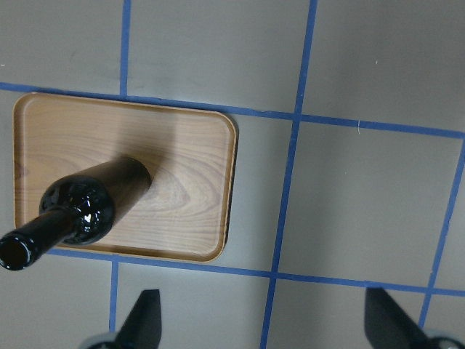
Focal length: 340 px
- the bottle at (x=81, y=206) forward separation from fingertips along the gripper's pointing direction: 15.7 centimeters
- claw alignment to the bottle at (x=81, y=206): left: 15.6 centimeters and up: 1.2 centimeters
